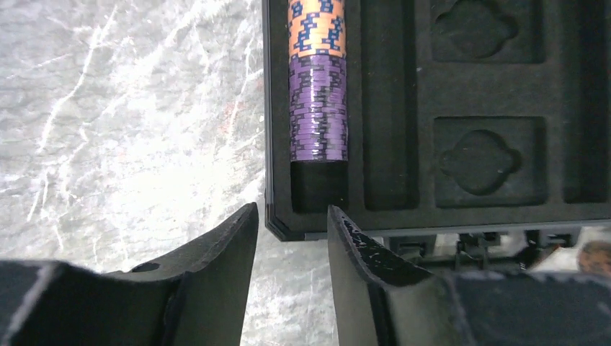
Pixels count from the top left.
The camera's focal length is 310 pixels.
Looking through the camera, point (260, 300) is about 10.5in away.
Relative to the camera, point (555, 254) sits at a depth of 11.6in.
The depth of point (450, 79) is 8.9in.
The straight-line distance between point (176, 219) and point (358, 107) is 6.8in.
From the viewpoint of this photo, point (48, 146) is 9.7in away.
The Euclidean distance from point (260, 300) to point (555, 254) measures 11.1in.
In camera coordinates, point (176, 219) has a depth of 10.2in.
